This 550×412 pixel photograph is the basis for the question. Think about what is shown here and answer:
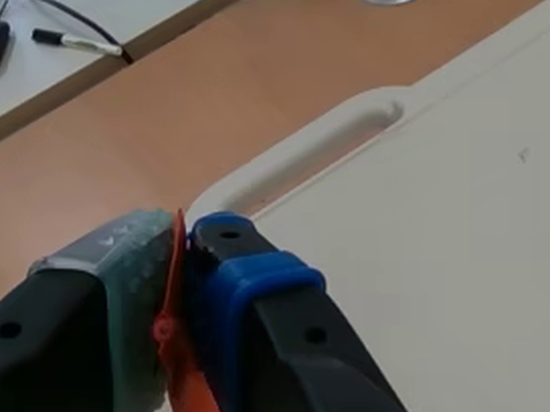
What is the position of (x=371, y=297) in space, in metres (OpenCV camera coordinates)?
(0.038, 0.037, 0.319)

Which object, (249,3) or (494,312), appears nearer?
(494,312)

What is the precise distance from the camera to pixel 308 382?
0.080 m

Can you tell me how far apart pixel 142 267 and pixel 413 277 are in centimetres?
22.1

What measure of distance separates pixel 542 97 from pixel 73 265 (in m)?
0.307

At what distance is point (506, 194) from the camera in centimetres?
33.6

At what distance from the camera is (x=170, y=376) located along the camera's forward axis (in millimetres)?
123

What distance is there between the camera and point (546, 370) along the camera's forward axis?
11.05 inches

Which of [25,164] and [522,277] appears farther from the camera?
[25,164]

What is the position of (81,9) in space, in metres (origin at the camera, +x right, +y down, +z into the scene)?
(-0.229, -0.234, 0.939)

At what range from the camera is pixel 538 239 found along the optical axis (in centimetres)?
31.8

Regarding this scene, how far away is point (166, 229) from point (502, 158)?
25.6cm

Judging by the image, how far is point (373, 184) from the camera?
35.7cm

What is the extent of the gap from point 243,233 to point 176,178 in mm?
608

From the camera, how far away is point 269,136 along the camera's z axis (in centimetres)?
72.7

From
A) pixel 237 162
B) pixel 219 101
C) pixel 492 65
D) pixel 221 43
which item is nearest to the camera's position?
pixel 492 65

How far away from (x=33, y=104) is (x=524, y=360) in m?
0.683

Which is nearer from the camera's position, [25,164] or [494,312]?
[494,312]

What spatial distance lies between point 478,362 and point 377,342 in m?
0.039

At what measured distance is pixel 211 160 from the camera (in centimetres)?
72.5

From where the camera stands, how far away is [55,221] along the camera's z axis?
0.724 m

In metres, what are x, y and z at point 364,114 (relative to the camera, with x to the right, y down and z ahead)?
(0.045, -0.047, 0.405)

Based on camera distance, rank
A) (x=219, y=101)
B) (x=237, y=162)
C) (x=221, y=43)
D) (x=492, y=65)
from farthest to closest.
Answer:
(x=221, y=43) → (x=219, y=101) → (x=237, y=162) → (x=492, y=65)
